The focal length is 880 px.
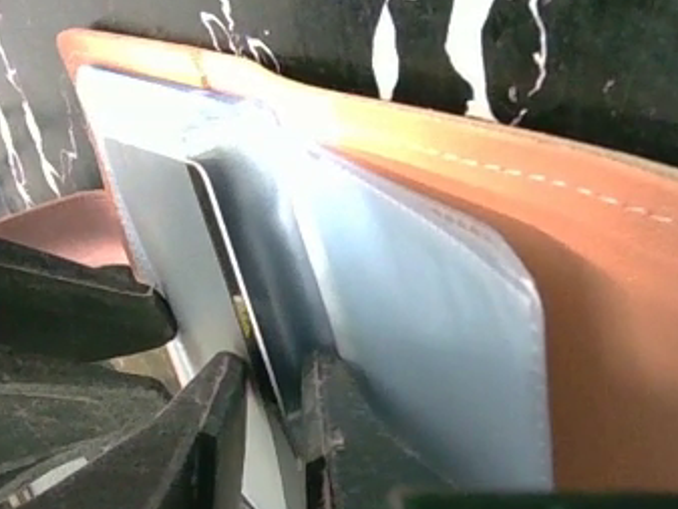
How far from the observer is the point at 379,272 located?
116mm

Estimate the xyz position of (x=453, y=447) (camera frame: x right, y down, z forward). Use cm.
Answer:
(1.5, 2.5, 11.4)

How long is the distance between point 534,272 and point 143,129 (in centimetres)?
8.4

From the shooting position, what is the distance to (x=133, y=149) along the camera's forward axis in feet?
0.519

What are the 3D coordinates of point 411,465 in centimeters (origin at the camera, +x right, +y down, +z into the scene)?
(0.8, 2.2, 9.3)

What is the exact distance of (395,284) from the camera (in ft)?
0.373

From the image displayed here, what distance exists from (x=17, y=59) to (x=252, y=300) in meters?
0.133

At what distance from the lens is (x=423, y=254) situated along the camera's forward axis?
106 mm

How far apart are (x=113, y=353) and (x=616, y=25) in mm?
135

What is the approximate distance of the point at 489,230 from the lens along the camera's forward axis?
97 mm

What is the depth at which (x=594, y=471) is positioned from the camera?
9.9cm

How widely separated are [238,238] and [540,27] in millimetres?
64

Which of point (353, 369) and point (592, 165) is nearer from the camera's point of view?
point (592, 165)

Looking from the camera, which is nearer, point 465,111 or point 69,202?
point 465,111

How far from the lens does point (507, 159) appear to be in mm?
93

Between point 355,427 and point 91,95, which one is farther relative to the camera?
point 91,95

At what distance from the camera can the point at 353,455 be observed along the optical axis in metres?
0.094
